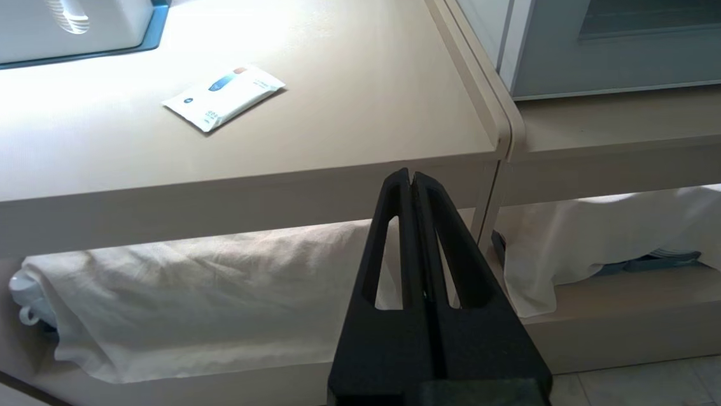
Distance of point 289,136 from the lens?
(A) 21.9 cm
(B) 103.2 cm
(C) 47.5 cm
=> C
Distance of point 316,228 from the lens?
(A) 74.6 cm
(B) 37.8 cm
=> A
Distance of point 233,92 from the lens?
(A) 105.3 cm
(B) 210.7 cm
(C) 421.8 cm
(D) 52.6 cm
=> D
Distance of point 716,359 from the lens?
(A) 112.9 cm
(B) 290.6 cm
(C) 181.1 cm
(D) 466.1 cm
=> A
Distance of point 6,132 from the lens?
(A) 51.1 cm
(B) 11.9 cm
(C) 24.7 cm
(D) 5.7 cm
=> A
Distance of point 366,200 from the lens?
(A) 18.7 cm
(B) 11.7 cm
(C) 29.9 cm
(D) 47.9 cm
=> D
